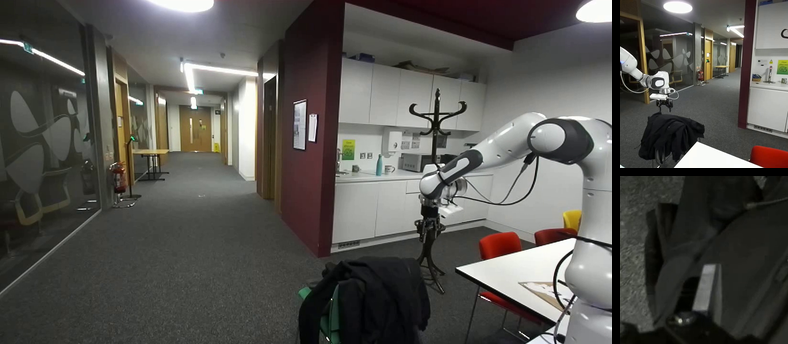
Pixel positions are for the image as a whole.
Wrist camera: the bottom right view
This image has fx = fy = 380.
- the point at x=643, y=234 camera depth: 46.7 inches
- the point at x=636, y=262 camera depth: 48.4 inches
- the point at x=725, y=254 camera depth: 14.3 inches
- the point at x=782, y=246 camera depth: 13.9 inches
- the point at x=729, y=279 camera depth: 14.1 inches
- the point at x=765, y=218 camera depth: 14.2 inches
